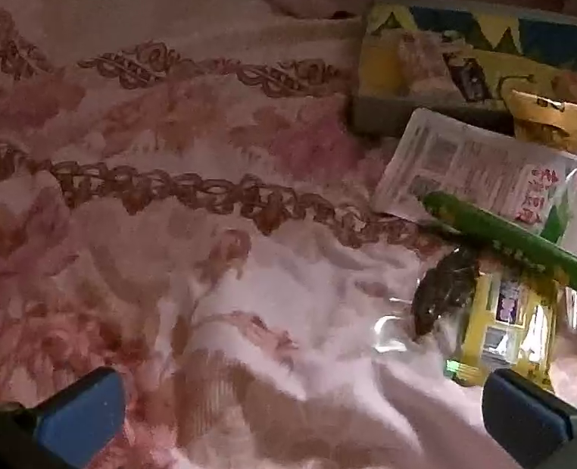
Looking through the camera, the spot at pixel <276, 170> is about 40.2 cm away.
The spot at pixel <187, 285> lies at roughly 30.7 cm from the camera.
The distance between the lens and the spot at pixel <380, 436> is 23.6 cm.
